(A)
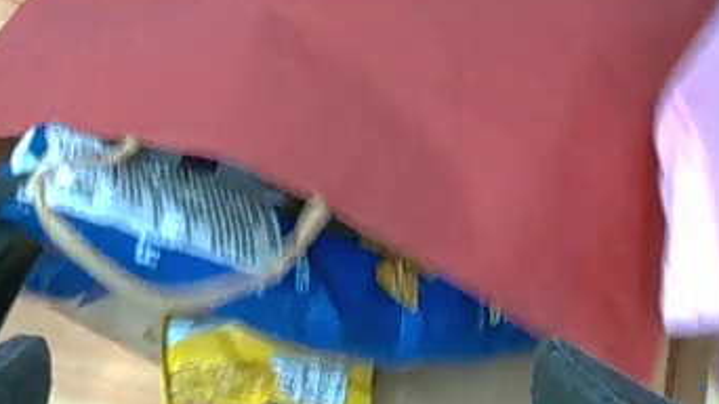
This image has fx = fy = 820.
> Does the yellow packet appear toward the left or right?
left
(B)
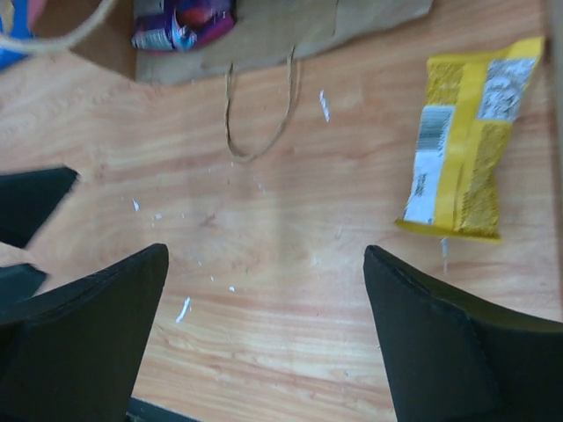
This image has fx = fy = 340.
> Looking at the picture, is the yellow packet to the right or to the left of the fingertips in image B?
right
